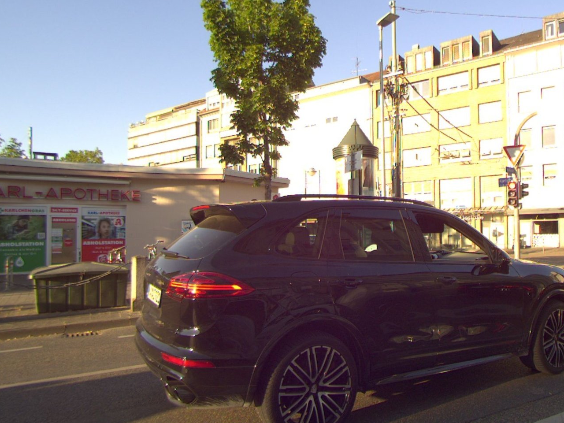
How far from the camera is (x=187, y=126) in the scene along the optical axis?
63.3 m

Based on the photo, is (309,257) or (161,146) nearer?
(309,257)

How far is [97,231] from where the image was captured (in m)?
17.9

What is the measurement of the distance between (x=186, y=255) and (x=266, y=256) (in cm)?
53

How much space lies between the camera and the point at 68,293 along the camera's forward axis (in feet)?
29.1

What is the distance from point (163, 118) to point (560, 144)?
174 ft

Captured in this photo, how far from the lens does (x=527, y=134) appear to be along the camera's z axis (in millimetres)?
38536

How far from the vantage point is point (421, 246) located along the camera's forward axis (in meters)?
4.98

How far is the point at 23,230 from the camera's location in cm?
1691

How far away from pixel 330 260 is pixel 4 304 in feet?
28.1

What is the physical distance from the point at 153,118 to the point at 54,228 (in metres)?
54.1

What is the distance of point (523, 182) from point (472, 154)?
16.3 feet

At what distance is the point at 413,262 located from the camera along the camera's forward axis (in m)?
3.70

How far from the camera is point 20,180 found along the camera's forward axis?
665 inches

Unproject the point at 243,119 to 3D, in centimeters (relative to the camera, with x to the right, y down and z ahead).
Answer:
(-87, -205, 1028)

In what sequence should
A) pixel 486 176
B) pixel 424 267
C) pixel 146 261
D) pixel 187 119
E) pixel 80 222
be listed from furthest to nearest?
pixel 187 119, pixel 486 176, pixel 80 222, pixel 424 267, pixel 146 261

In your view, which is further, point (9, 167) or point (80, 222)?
point (80, 222)

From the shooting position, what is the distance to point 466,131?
3797 centimetres

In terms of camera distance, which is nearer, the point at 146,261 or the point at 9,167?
the point at 146,261

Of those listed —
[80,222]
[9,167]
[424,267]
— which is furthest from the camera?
[80,222]

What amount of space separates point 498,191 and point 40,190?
33.7 meters

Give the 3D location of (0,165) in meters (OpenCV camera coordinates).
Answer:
(-9.68, -1.54, 16.26)

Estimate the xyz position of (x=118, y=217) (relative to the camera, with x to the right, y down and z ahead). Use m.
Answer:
(-6.50, 0.23, 18.26)
